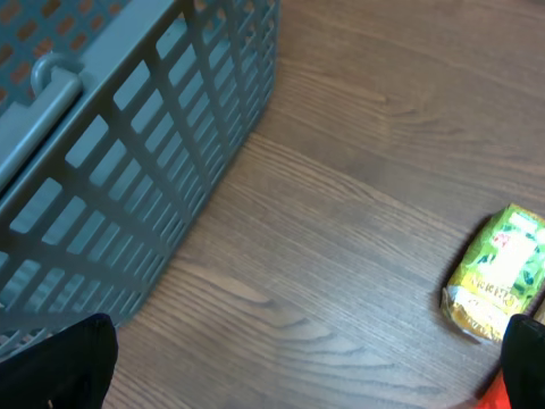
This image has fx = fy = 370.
Between pixel (206, 101) and pixel (371, 269), what's closest to the camera? pixel (206, 101)
Between pixel (261, 113) and pixel (501, 269), what's closest to the camera? pixel (501, 269)
Between pixel (349, 242) and pixel (352, 106), what's closest to the camera? pixel (349, 242)
Along the viewing direction, how far away is pixel (353, 217) (cm)? Round it. Digits only. 40
